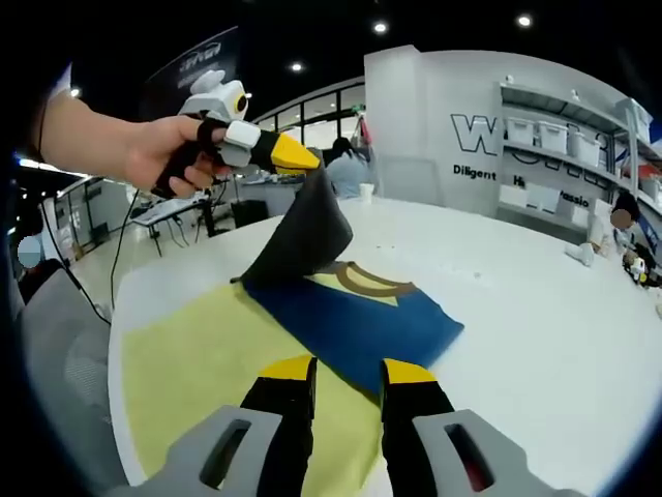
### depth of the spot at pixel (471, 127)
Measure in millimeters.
1826 millimeters

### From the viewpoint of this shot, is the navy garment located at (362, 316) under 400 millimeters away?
yes

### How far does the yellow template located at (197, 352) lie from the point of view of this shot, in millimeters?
212 millimeters

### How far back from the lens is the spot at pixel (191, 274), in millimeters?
396 millimeters

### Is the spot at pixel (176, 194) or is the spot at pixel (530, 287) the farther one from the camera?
the spot at pixel (530, 287)

